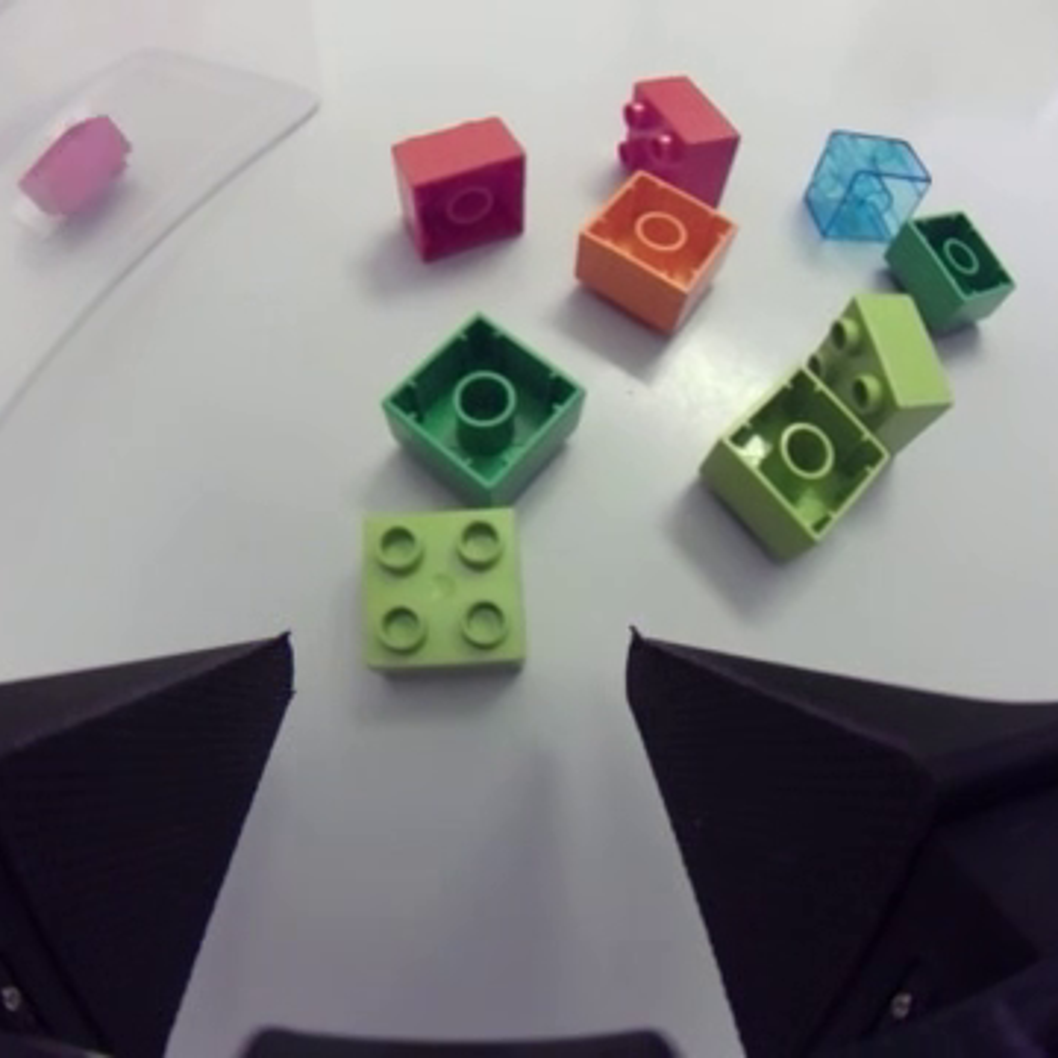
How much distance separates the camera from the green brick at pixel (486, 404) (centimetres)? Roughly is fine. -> Depth: 15 cm.
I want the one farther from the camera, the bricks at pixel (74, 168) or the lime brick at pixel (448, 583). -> The bricks is farther.
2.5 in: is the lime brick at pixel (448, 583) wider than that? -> No
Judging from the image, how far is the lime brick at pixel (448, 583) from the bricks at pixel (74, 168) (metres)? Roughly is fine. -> Somewhere around 0.20 m.
